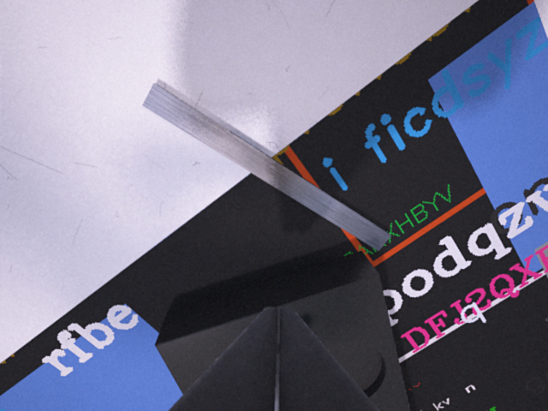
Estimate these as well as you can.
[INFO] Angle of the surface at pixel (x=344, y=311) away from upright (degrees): 90
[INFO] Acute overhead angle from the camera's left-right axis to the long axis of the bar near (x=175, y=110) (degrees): 33
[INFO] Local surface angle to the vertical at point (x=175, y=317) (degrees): 0
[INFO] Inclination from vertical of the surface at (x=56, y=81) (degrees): 90
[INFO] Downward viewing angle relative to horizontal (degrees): 70
